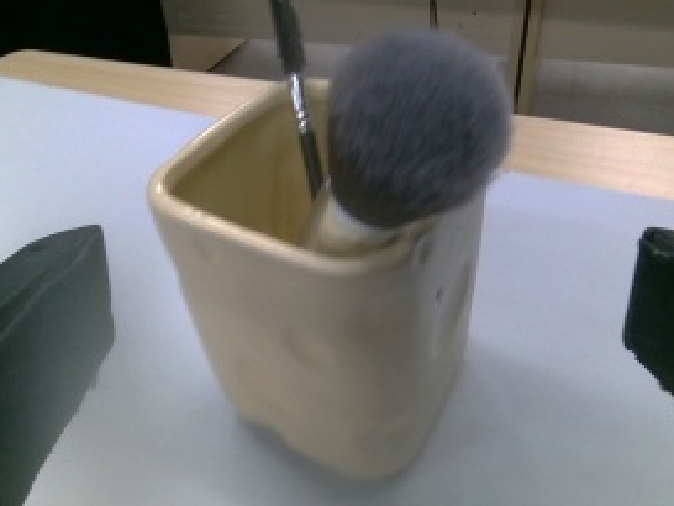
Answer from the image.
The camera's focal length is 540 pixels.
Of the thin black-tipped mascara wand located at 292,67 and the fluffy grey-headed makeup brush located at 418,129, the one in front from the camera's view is the fluffy grey-headed makeup brush.
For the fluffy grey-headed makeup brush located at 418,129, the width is 3 centimeters.
